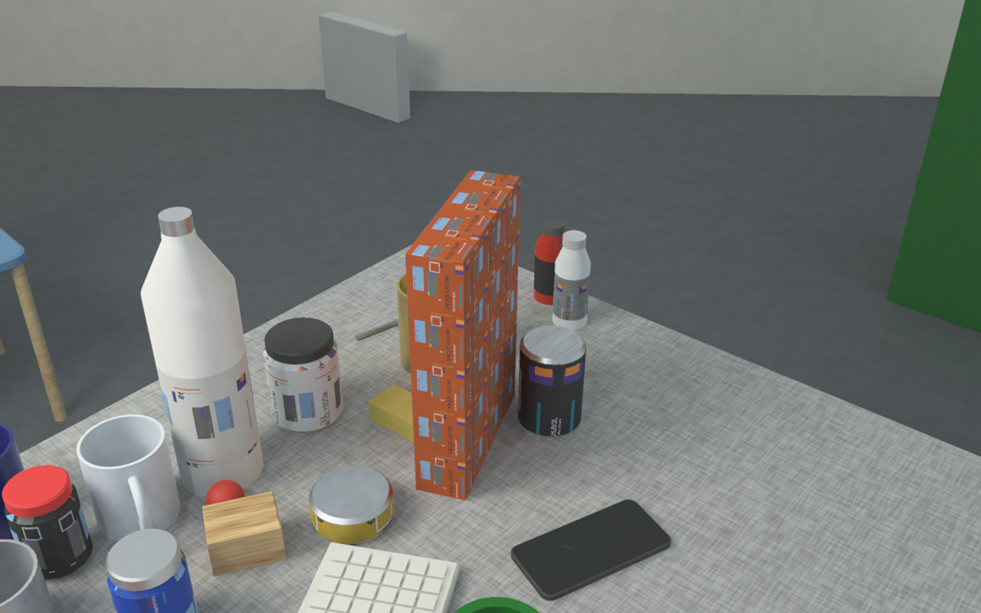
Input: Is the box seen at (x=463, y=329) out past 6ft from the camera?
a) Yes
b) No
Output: b
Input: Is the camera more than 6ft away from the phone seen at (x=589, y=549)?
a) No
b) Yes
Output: a
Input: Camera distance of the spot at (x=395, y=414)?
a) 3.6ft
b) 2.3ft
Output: a
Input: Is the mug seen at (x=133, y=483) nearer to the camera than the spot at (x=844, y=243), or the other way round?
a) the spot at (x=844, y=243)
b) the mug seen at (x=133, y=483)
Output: b
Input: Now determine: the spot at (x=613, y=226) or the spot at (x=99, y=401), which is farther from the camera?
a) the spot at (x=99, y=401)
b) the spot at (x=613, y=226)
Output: b
